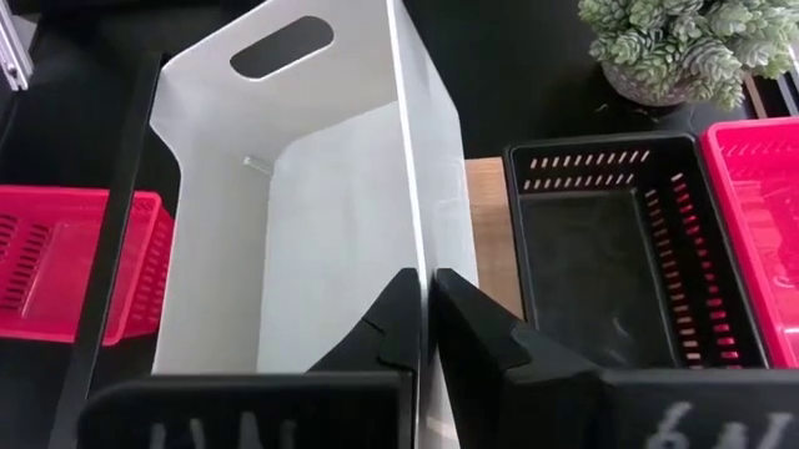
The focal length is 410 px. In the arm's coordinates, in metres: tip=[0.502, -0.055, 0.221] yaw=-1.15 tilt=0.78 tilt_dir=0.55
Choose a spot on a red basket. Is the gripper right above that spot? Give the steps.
Red basket: at (51, 216)
Spot straight below the gripper: (450, 367)
Gap right in the picture ~ -0.343 m
Gap up in the picture ~ 0.122 m
Picture right, in the arm's axes = (cos(yaw), sin(yaw)) = (cos(-1.15), sin(-1.15)) = (0.408, -0.913)
Picture up, in the arm's axes = (-sin(yaw), cos(yaw)) = (0.913, 0.408)
Move = gap right * picture right + gap up * picture up = -0.343 * (0.408, -0.913) + 0.122 * (0.913, 0.408) = (-0.029, 0.363) m
Goal = tip + move = (0.502, -0.055) + (-0.029, 0.363) = (0.473, 0.308) m
Distance to move = sqrt((-0.029)**2 + 0.363**2) = 0.364 m
Lined up (within 0.02 m)? 0.364 >= 0.02, so no
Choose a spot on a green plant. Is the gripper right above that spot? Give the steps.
Green plant: at (689, 44)
Spot straight below the gripper: (450, 367)
Gap right in the picture ~ 0.169 m
Gap up in the picture ~ 0.194 m
Picture right, in the arm's axes = (cos(yaw), sin(yaw)) = (cos(-1.15), sin(-1.15)) = (0.408, -0.913)
Picture up, in the arm's axes = (-sin(yaw), cos(yaw)) = (0.913, 0.408)
Move = gap right * picture right + gap up * picture up = 0.169 * (0.408, -0.913) + 0.194 * (0.913, 0.408) = (0.246, -0.075) m
Goal = tip + move = (0.502, -0.055) + (0.246, -0.075) = (0.748, -0.130) m
Distance to move = sqrt(0.246**2 + (-0.075)**2) = 0.257 m
Lined up (within 0.02 m)? 0.257 >= 0.02, so no
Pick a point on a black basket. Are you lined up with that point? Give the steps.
Black basket: at (633, 293)
Spot straight below the gripper: (450, 367)
Gap right in the picture ~ 0.125 m
Gap up in the picture ~ 0.043 m
Picture right, in the arm's axes = (cos(yaw), sin(yaw)) = (cos(-1.15), sin(-1.15)) = (0.408, -0.913)
Picture up, in the arm's axes = (-sin(yaw), cos(yaw)) = (0.913, 0.408)
Move = gap right * picture right + gap up * picture up = 0.125 * (0.408, -0.913) + 0.043 * (0.913, 0.408) = (0.090, -0.097) m
Goal = tip + move = (0.502, -0.055) + (0.090, -0.097) = (0.592, -0.152) m
Distance to move = sqrt(0.090**2 + (-0.097)**2) = 0.132 m
Lined up (within 0.02 m)? 0.132 >= 0.02, so no
